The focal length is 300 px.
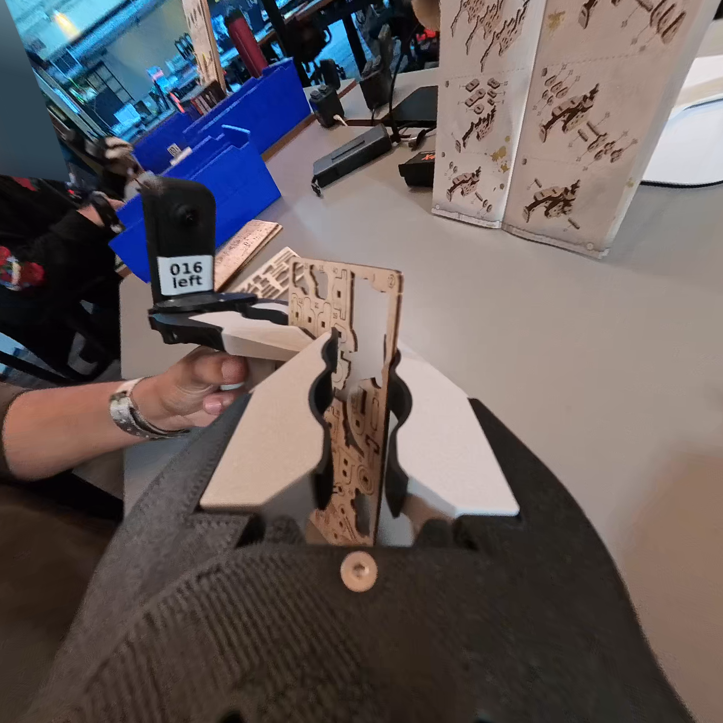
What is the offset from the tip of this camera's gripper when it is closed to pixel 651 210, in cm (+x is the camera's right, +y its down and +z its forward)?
(21.5, -9.7, 7.2)

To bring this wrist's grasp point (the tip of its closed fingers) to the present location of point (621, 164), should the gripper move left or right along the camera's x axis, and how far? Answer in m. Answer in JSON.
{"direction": "right", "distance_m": 0.157}

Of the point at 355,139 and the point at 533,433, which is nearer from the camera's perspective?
the point at 533,433

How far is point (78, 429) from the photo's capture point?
28.7cm

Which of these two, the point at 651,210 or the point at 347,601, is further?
the point at 651,210

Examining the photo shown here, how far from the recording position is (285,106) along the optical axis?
717 mm

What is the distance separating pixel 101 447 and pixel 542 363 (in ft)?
1.296

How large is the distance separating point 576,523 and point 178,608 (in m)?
0.072

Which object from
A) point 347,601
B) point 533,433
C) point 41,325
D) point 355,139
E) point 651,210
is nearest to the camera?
point 347,601

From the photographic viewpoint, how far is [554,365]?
0.195 meters

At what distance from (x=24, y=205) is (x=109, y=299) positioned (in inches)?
12.34

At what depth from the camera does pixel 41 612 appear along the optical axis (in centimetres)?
23.0

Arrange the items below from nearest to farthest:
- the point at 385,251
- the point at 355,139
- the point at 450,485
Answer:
1. the point at 450,485
2. the point at 385,251
3. the point at 355,139

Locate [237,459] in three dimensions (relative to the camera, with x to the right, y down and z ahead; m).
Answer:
(-0.030, 0.024, 0.073)

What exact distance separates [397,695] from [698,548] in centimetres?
17.0

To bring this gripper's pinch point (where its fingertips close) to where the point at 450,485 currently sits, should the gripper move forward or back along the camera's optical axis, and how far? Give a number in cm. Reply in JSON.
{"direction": "back", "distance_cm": 8.5}

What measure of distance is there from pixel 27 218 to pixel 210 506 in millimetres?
1198

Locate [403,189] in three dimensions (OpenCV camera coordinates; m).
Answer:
(0.054, -0.220, 0.389)

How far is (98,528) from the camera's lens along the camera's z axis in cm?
31.0

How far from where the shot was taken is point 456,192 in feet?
0.979

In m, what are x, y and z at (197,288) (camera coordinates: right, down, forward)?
(-0.136, -0.061, 0.251)

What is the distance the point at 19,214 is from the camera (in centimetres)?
78.8

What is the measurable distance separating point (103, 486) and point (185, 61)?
5.967m

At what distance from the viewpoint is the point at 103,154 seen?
2.526 ft

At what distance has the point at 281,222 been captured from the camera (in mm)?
493

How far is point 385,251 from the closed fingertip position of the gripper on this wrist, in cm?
21.4
